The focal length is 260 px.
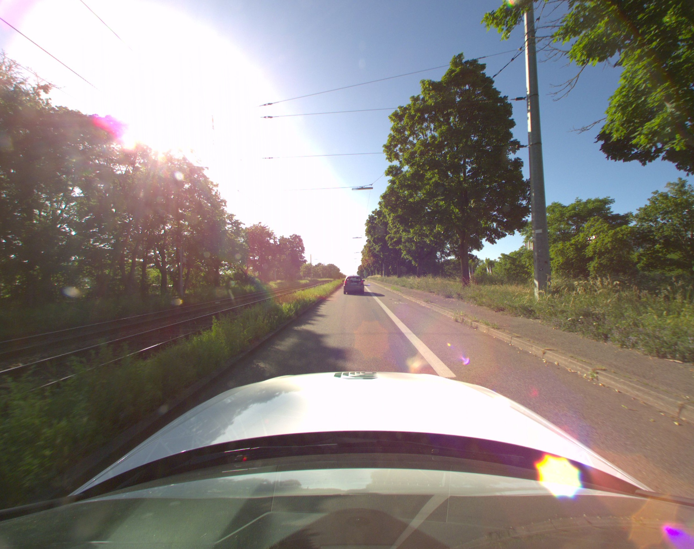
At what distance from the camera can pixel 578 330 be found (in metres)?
5.66

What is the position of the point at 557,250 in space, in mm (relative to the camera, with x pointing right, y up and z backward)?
(26394, 2820, -33269)

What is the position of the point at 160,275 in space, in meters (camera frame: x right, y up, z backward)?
(-23.52, -0.29, -31.97)

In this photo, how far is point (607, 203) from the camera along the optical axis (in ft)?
114

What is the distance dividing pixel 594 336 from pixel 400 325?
4.27 metres

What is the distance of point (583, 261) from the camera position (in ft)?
102

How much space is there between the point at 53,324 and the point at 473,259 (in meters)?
31.2

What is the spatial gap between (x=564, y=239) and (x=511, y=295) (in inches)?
1324

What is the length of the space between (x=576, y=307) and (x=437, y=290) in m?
9.24

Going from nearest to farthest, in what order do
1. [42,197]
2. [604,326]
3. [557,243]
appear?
[604,326], [42,197], [557,243]

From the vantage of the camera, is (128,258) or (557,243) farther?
(557,243)

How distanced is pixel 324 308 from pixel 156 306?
840 centimetres

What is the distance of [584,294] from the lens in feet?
23.5

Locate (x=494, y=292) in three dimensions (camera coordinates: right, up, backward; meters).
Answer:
(6.08, -0.81, -11.09)

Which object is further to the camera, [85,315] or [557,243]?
[557,243]

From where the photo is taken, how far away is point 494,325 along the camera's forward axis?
6814 millimetres

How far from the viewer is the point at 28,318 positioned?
8.04 m

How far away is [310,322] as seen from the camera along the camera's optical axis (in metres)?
8.35

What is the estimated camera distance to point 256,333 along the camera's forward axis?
578 centimetres

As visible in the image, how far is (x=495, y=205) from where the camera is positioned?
41.5ft

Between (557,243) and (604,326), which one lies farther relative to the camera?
(557,243)

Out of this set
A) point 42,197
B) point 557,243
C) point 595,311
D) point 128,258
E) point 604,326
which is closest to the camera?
point 604,326

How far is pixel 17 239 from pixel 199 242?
1316cm
